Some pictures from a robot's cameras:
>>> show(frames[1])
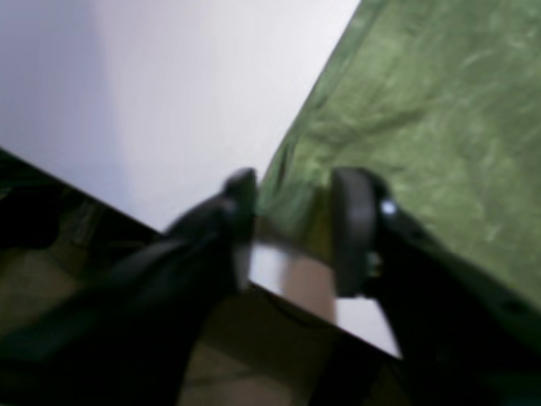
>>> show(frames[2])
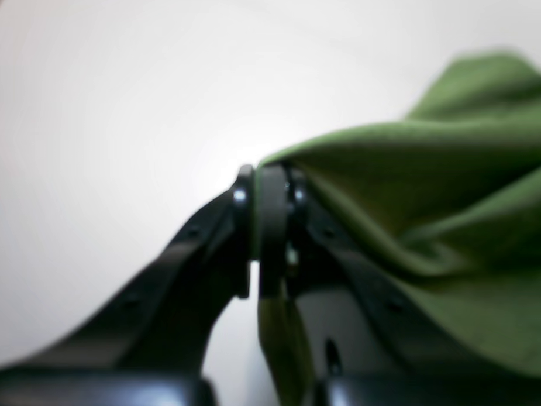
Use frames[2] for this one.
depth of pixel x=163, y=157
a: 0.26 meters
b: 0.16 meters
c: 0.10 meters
a
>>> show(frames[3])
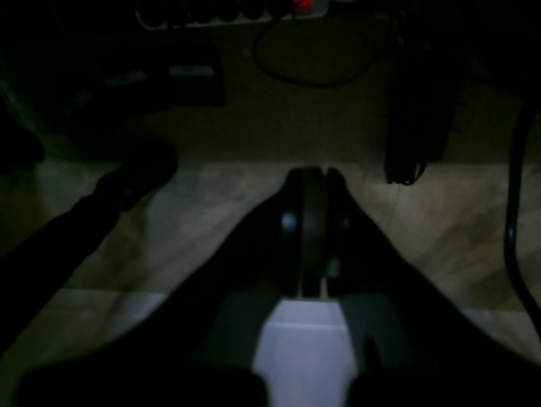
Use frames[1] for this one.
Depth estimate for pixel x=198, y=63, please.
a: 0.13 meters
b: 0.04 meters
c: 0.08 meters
a
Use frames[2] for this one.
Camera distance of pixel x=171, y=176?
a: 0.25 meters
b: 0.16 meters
a
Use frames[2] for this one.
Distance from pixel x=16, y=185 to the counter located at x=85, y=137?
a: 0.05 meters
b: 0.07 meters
b
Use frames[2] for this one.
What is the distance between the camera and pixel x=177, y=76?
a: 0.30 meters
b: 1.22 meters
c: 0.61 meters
a
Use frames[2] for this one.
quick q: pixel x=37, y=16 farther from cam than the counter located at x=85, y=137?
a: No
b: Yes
b
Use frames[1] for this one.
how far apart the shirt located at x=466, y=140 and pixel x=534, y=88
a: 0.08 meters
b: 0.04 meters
b
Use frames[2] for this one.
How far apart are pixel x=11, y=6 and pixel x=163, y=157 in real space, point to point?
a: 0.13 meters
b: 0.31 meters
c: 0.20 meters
b
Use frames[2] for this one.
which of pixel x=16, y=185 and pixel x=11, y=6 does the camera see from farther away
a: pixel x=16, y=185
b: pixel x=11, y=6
b
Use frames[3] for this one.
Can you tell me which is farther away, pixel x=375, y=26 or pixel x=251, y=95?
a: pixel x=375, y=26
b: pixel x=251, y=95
b
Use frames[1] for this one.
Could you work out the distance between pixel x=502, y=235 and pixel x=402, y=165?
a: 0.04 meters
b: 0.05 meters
b
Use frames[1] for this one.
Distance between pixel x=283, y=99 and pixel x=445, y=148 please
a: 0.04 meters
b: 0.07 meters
b
